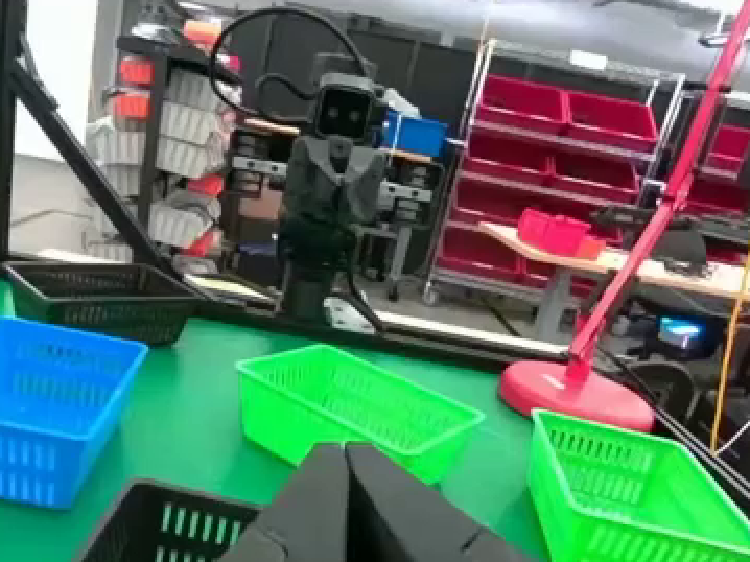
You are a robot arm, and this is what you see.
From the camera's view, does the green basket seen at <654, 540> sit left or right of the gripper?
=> right
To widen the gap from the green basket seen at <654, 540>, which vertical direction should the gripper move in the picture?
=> up
